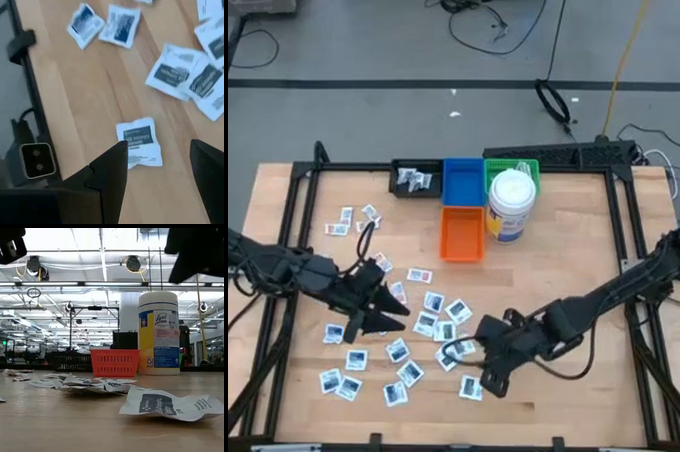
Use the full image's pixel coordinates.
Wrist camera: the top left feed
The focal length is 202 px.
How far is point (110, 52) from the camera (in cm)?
26.1
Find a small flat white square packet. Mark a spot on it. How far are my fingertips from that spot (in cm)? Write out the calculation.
Where the fingertips would meet: at (157, 147), depth: about 10.9 cm
Small flat white square packet: at (139, 142), depth: about 23.1 cm
Forward = object depth - fingertip depth = 23.1 - 10.9 = 12.2 cm
Right of the fingertips: about -0.8 cm
Down from the fingertips: about 1.6 cm
Distance = sqrt(forward^2 + right^2 + down^2) = sqrt(12.2^2 + (-0.8)^2 + 1.6^2) = 12.3 cm
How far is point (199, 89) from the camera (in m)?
0.213
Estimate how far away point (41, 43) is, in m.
0.309
